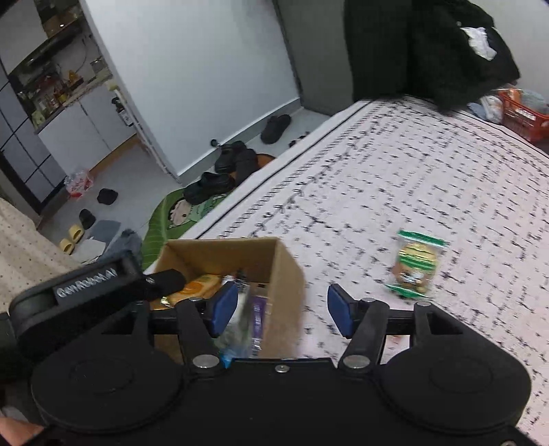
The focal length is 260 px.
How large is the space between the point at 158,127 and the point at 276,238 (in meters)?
1.139

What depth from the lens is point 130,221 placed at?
49.47 inches

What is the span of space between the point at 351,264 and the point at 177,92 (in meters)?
1.167

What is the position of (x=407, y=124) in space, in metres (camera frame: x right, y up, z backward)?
(0.244, 0.200, -0.430)

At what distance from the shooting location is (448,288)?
9.56 inches

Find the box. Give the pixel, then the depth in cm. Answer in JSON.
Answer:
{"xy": [284, 274], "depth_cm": 23.3}

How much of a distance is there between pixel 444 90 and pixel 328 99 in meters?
1.048

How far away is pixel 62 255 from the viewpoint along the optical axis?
1.951 feet

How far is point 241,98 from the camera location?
4.178 ft

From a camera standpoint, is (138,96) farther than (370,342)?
Yes

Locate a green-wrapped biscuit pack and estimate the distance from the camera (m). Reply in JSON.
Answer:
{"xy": [415, 266], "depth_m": 0.255}

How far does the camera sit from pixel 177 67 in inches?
38.06

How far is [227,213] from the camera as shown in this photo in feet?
1.357

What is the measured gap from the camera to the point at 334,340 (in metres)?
0.254

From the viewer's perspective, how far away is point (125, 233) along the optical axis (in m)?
1.193

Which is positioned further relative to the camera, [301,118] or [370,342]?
[301,118]

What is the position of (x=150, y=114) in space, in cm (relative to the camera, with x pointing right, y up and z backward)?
(-62.3, 53.0, -101.1)

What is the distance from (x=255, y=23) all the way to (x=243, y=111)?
20.75 inches

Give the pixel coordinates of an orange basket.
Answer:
(521,113)

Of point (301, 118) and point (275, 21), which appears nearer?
point (275, 21)
